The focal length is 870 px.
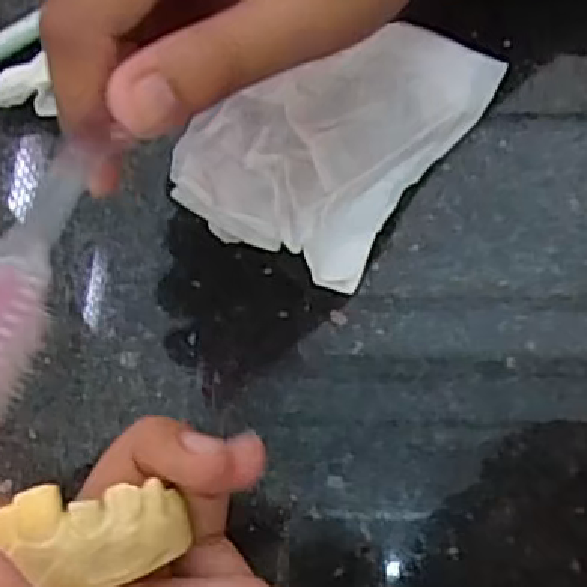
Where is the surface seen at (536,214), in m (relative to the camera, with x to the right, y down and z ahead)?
(0.074, -0.024, 0.266)

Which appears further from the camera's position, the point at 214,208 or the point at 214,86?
the point at 214,208

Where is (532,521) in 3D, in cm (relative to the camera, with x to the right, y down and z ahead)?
(6.2, 5.9, 22.6)

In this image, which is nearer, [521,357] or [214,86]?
[214,86]

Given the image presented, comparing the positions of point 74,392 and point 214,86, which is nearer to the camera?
point 214,86

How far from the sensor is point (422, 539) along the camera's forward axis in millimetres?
225

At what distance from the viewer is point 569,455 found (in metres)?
0.233

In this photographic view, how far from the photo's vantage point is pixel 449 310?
0.253 metres

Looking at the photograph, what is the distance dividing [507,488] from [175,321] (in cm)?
10.4

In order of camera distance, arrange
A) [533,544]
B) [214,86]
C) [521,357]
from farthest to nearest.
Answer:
[521,357]
[533,544]
[214,86]

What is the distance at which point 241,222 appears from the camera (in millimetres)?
267

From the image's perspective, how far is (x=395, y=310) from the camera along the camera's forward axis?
9.97 inches

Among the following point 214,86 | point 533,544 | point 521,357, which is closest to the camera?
point 214,86

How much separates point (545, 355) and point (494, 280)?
2.7 centimetres

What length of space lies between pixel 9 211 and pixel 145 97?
0.355 feet

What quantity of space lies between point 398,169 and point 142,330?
0.093m

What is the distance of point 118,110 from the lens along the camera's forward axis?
0.597ft

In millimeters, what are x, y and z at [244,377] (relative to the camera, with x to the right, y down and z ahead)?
(-14, 24, 247)

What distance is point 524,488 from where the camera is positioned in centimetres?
23.0

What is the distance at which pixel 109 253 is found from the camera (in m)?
0.266

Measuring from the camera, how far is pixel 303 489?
23.2 cm

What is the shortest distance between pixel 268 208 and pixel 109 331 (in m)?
0.061

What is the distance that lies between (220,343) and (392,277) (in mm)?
54
